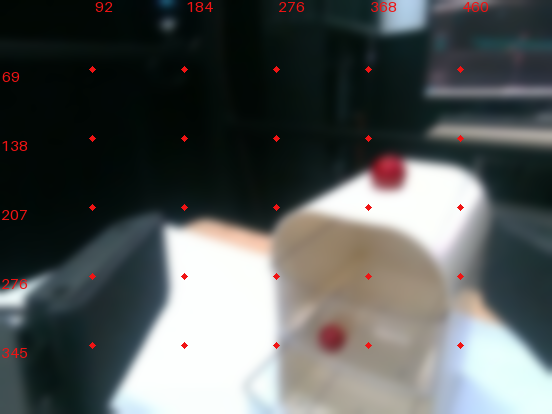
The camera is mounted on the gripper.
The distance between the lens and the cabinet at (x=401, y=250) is 39 centimetres.
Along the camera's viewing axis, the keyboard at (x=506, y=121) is 133 centimetres out.
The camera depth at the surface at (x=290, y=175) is 178 centimetres.
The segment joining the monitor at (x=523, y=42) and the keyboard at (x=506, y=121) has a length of 30 centimetres.
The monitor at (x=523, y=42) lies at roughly 133 centimetres from the camera.
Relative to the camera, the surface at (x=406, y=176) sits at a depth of 30 centimetres.
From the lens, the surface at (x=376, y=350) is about 24 centimetres away.
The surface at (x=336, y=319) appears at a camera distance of 24 centimetres.
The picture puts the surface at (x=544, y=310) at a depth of 8 centimetres.
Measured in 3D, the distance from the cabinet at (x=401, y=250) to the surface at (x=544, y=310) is 33 centimetres.
